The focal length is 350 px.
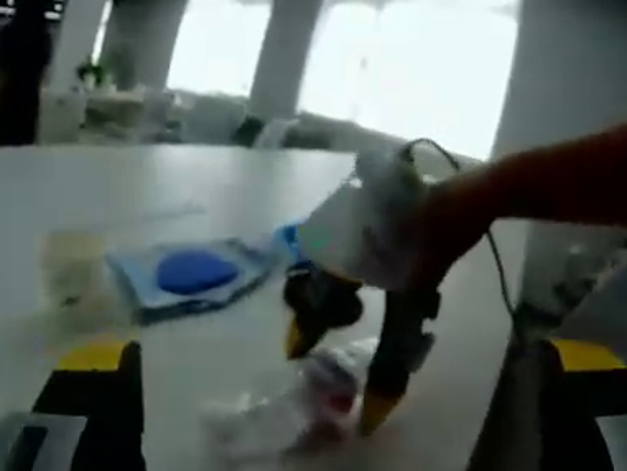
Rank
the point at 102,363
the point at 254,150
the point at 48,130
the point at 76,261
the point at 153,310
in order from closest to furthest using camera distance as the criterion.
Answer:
the point at 102,363 < the point at 76,261 < the point at 153,310 < the point at 254,150 < the point at 48,130

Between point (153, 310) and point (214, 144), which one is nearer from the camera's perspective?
point (153, 310)

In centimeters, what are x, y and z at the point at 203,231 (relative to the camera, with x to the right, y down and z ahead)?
(-18.3, -0.4, 56.2)

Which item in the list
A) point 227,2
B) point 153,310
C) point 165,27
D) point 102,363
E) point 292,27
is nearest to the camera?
point 102,363

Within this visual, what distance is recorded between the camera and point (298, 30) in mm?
2873

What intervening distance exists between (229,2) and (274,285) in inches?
161.08

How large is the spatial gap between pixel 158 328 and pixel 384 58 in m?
2.734

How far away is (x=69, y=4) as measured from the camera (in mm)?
3393

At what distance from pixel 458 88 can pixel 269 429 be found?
252.9 cm

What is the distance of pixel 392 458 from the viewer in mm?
229

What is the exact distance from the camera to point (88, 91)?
2523 mm

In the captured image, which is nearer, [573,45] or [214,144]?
[573,45]

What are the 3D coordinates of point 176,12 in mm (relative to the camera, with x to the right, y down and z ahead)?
(-1961, -2992, 3835)

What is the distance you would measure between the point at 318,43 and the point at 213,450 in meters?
3.214

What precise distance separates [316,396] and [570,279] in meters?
2.011

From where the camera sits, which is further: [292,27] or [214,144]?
[292,27]

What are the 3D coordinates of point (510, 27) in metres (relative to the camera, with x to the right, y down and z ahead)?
(1.382, -1.439, 1.844)

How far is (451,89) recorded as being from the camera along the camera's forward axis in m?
2.230

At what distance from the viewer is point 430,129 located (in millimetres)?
2386

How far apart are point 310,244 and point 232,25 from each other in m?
4.031

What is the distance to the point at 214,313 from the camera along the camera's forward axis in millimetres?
369

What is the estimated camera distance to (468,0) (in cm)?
197.5

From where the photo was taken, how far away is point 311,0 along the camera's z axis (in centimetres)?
272.5
